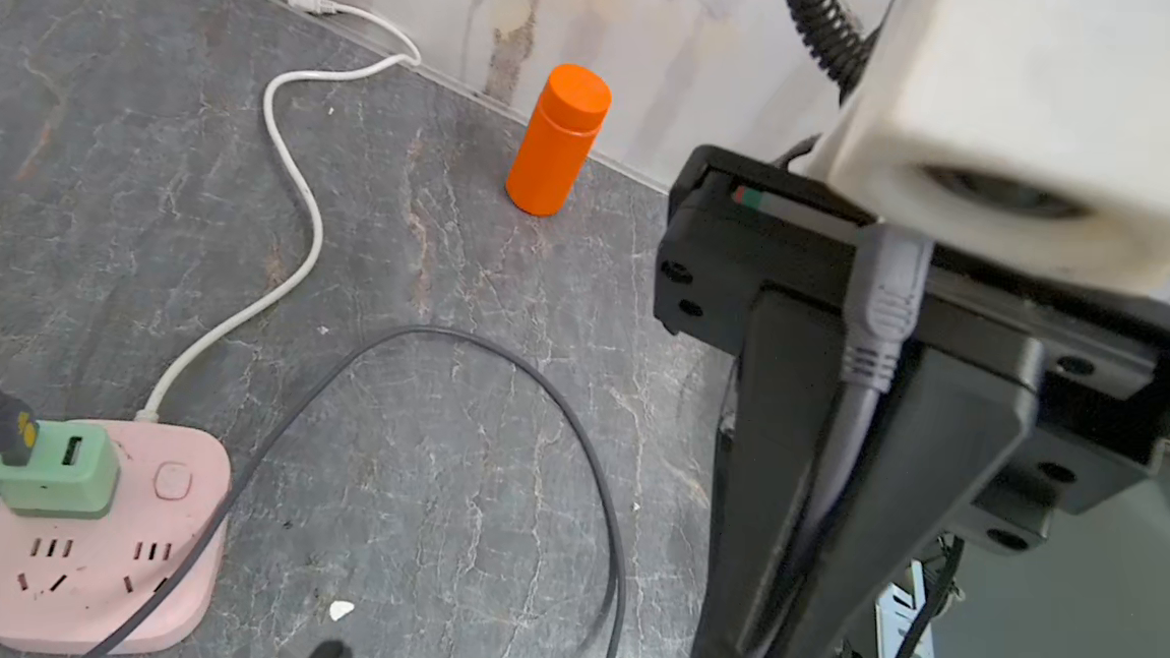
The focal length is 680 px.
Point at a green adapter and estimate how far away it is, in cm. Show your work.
Location: (61, 485)
Edge pixels: (52, 517), (54, 421)
Apparent size = √((54 − 52)² + (517 − 421)²) = 96 px
Real size ≈ 4.2 cm
Depth = focal length × real size / apparent size = 680 × 4.2 / 96 = 29.8 cm
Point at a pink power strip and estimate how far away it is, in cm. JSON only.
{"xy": [67, 574], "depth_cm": 30.8}
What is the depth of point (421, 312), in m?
0.490
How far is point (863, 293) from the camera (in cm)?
12.4
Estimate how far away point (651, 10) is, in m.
0.626
